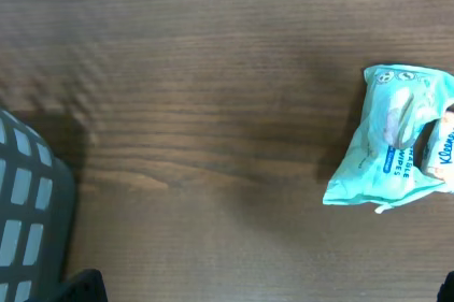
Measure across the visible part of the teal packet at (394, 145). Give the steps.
Real span ≈ 10.8 cm
Edge pixels: (378, 212), (414, 67)
Span in pixels = sqrt((414 - 378)^2 + (212 - 67)^2) = 149 px
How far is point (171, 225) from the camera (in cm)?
27.3
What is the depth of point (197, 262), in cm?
26.4
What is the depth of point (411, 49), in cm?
29.3
